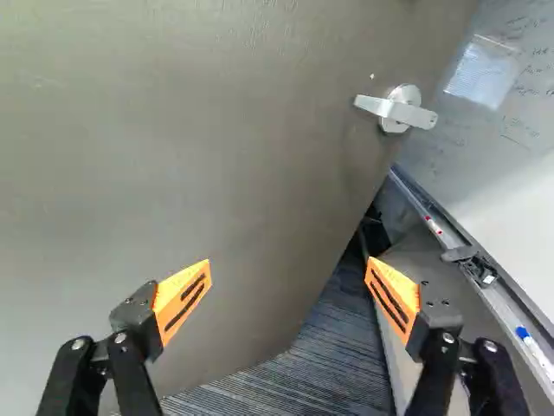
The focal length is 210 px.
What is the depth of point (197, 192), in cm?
28.3
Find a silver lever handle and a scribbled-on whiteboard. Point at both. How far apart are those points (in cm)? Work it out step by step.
Silver lever handle: at (399, 110), depth ≈ 28.3 cm
Scribbled-on whiteboard: at (486, 160), depth ≈ 75.3 cm
Difference in the image plane ≈ 59.6 cm
Depth difference = 75.3 - 28.3 = 47.0 cm
Total distance = √(difference in the image plane² + depth difference²) = √(59.6² + 47.0²) = 75.9 cm
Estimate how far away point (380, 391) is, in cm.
89.0
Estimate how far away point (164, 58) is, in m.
0.192
